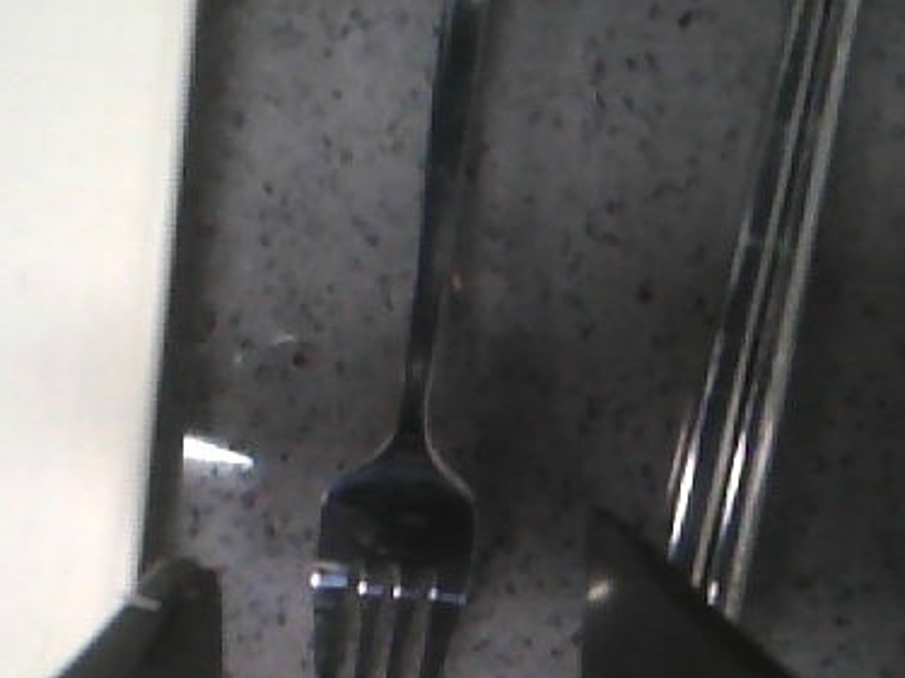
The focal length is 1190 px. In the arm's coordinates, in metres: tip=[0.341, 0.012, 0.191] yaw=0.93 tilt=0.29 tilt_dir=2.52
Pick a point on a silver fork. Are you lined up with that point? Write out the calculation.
Silver fork: at (396, 524)
Going straight down, the gripper lands at: (414, 484)
Gap right in the image: about -0.004 m
Gap up in the image: about -0.007 m
Image right, in the arm's axes = (cos(yaw), sin(yaw)) = (cos(0.93), sin(0.93)) = (0.598, 0.802)
Image up, in the arm's axes = (-sin(yaw), cos(yaw)) = (-0.802, 0.598)
Move = gap right * image right + gap up * image up = -0.004 * (0.598, 0.802) + (-0.007) * (-0.802, 0.598) = (0.003, -0.007) m
Target = tip + move = (0.341, 0.012) + (0.003, -0.007) = (0.344, 0.005) m
Distance to move = sqrt(0.003^2 + (-0.007)^2) = 0.008 m
Lined up (within 0.02 m)? 0.008 < 0.02, so yes
